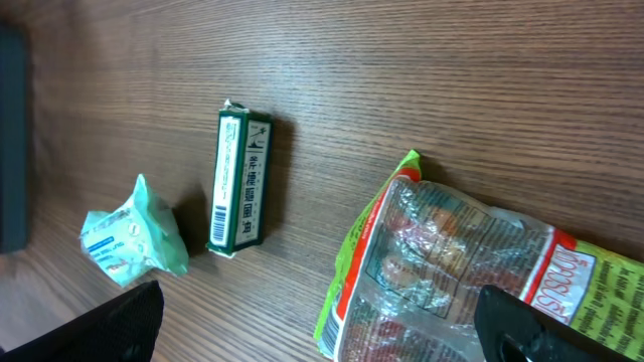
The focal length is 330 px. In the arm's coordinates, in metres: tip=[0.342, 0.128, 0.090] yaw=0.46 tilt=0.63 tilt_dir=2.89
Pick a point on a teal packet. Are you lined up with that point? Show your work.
Teal packet: at (131, 237)
Spot straight below the gripper: (388, 251)
Error right in the image: about -0.204 m
Error up in the image: about -0.016 m, after correcting for the viewing angle (in raw pixels, the point is above the landing spot)
Image right, in the arm's axes = (cos(yaw), sin(yaw)) = (cos(0.46), sin(0.46)) = (0.896, 0.444)
Image up, in the arm's axes = (-sin(yaw), cos(yaw)) = (-0.444, 0.896)
Move = error right * image right + error up * image up = -0.204 * (0.896, 0.444) + (-0.016) * (-0.444, 0.896) = (-0.176, -0.105) m
Goal = tip + move = (0.342, 0.128) + (-0.176, -0.105) = (0.166, 0.023) m
Length of the move = sqrt((-0.176)^2 + (-0.105)^2) = 0.205 m
Lined up (within 0.02 m)? 0.205 >= 0.02, so no
